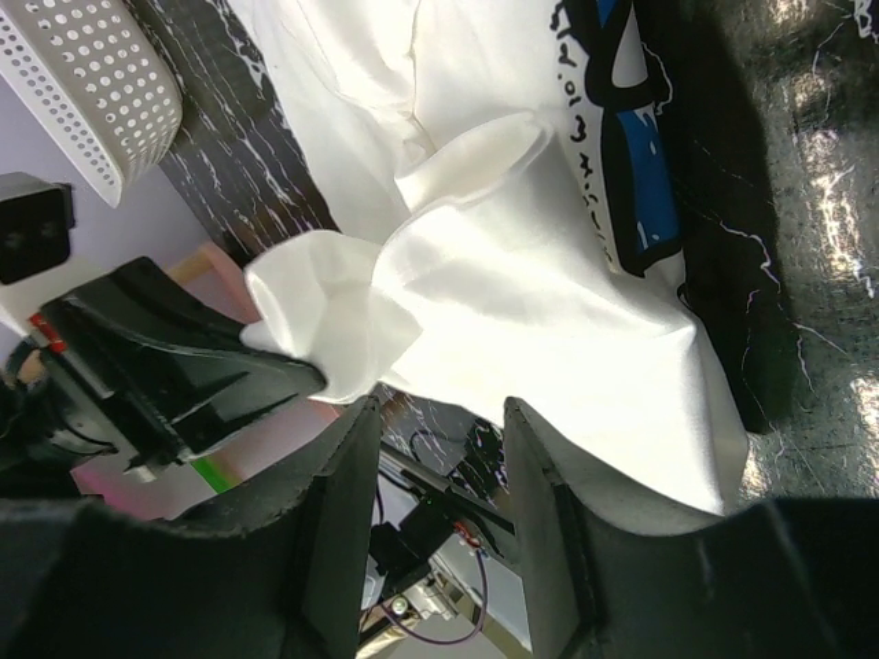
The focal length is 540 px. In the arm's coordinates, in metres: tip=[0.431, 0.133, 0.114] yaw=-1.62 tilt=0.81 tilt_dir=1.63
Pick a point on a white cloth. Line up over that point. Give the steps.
White cloth: pixel (469, 291)
Going straight down, the gripper lands at: (565, 296)
Gap right in the picture ≈ -0.031 m
Gap up in the picture ≈ -0.015 m
Picture right, in the arm's axes = (cos(yaw), sin(yaw)) = (cos(-1.62), sin(-1.62)) = (-0.049, -0.999)
Picture up, in the arm's axes = (-sin(yaw), cos(yaw)) = (0.999, -0.049)
Move = gap right × picture right + gap up × picture up = -0.031 × (-0.049, -0.999) + (-0.015) × (0.999, -0.049) = (-0.013, 0.032) m
Goal = tip + move = (0.431, 0.133) + (-0.013, 0.032) = (0.418, 0.165) m
Distance to move = √((-0.013)² + 0.032²) = 0.035 m
Lined up before the move (within 0.02 m)? 0.035 ≥ 0.02, so no
